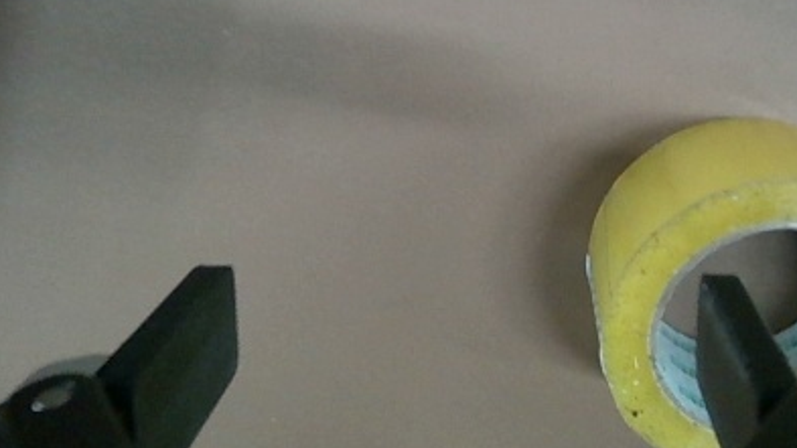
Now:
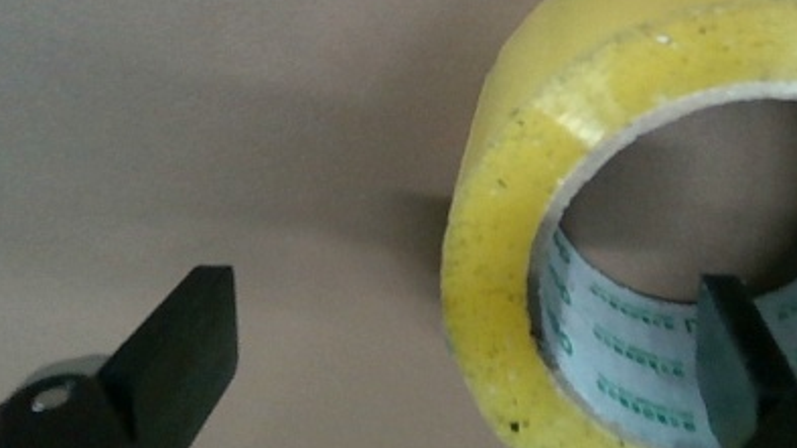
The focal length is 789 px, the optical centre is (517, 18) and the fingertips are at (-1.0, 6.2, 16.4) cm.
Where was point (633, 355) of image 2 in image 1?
[693, 374]
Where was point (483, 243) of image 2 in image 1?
[629, 304]
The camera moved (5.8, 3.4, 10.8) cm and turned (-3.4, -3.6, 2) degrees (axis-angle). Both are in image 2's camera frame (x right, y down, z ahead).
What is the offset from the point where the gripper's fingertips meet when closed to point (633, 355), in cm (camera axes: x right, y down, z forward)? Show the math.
In image 1: (693, 374)
Lens distortion: small
Without the rotation = (693, 374) rotated by (3.4, 3.6, -2) degrees = (752, 317)
Disparity in x = 752 - 633 = 119 px
Pixels from centre = 752 - 517 = 235 px
Depth = (focal length × move right - pixels from centre × move ahead) / disparity = (789 × 5.8 - 235 × 10.8) / 119 = (4576.2 - 2538) / 119 = 2038.2 / 119 = 17.1 cm
Right of the camera = (x - centre x) × depth / focal length = (633 - 517) × 17.1 / 789 = 2.5 cm
Down from the camera = (y - centre y) × depth / focal length = (355 - 18) × 17.1 / 789 = 7.3 cm
From the fingertips = (right, down, depth) - fingertips = (2.5, 7.3, 17.1) - (-1.0, 6.2, 16.4) = (3.5, 1.1, 0.7) cm
Is that point where the fingertips would close? maybe
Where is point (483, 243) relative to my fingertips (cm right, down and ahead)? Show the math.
In image 1: (629, 304)
Lens distortion: small
Without the rotation = (629, 304) rotated by (3.4, 3.6, -2) degrees = (686, 250)
Disparity in x = 686 - 483 = 203 px
Pixels from centre = 686 - 517 = 169 px
Depth = (focal length × move right - pixels from centre × move ahead) / disparity = (789 × 5.8 - 169 × 10.8) / 203 = (4576.2 - 1825.2) / 203 = 2751 / 203 = 13.6 cm
Right of the camera = (x - centre x) × depth / focal length = (483 - 517) × 13.6 / 789 = -0.6 cm
Down from the camera = (y - centre y) × depth / focal length = (243 - 18) × 13.6 / 789 = 3.9 cm
From the fingertips = (right, down, depth) - fingertips = (-0.6, 3.9, 13.6) - (-1.0, 6.2, 16.4) = (0.4, -2.3, -2.8) cm
Is that point where the fingertips would close? no
